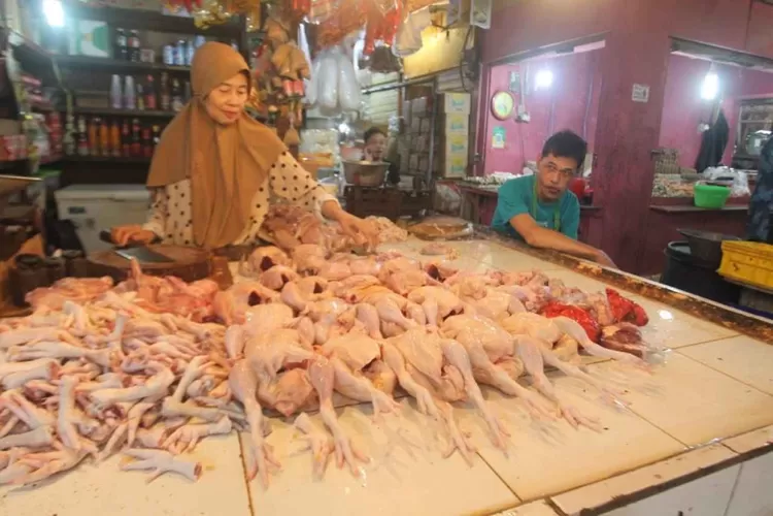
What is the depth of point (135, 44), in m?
4.559
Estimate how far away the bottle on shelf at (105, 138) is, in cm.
461.3
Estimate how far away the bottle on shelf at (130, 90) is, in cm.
455.9
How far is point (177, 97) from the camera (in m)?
4.742
